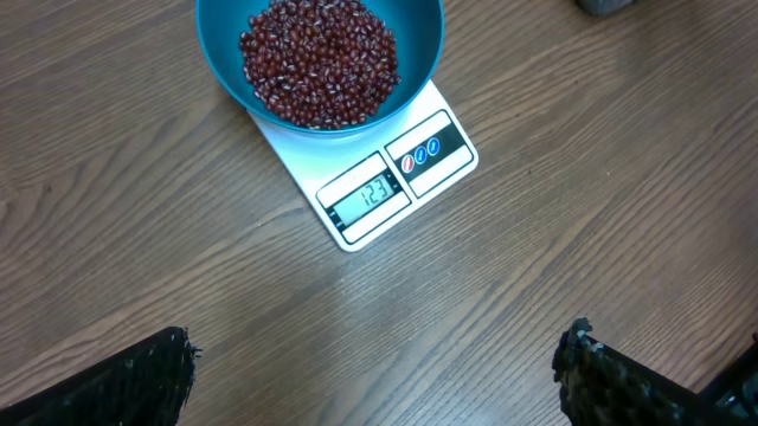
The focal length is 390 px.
Input: Relative to my fingertips, how far to the side is the blue bowl located at (222, 19)?
A: 0.113 m to the left B: 0.113 m to the right
Output: A: 0.113 m to the left
Input: Approach-axis distance from fingertips to the display located at (364, 200), please.
A: 0.163 m B: 0.483 m C: 0.336 m D: 0.234 m
Output: D: 0.234 m
Input: Please estimate the fingertips' distance from the white scale located at (372, 173).
A: 0.122 m B: 0.249 m
Output: B: 0.249 m
Input: Exercise: find the lateral displacement from the fingertips to the display located at (364, 200).
Output: 0.014 m to the left.
Input: To center the gripper's aim on the blue bowl located at (222, 19), which vertical direction in the camera picture?
A: up B: down
Output: A: up
